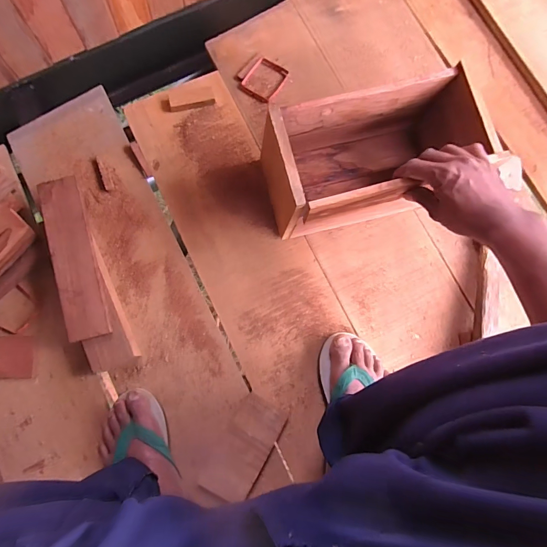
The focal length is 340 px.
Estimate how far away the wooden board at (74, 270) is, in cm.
54.1
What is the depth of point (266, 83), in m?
0.615
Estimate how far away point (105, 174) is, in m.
0.599
